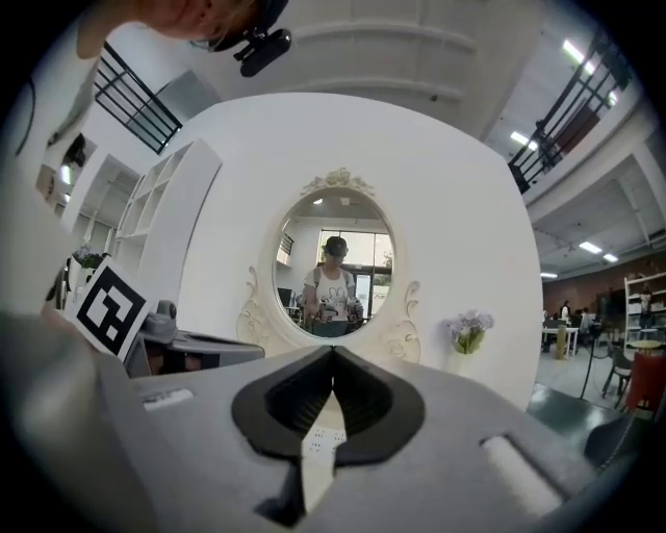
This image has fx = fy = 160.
Can you tell how far the spot at [378, 174] is from the camera?
60.4cm
Distance, the spot at [253, 163] to the spot at [194, 247]?
58.7cm
How far from the spot at [466, 235] is the spot at [378, 174]?
44.2cm
Not the pixel distance, the real one: how far is the spot at [400, 134] from the spot at [428, 315]?
89.6cm
What's the distance to the spot at [194, 247] from the camera position?
70.8cm
Is the spot at [466, 235] less than 20cm away from where the picture was taken? (Y/N)
N
Who is nearer to the camera, the spot at [253, 163] or the spot at [428, 315]?
The spot at [428, 315]
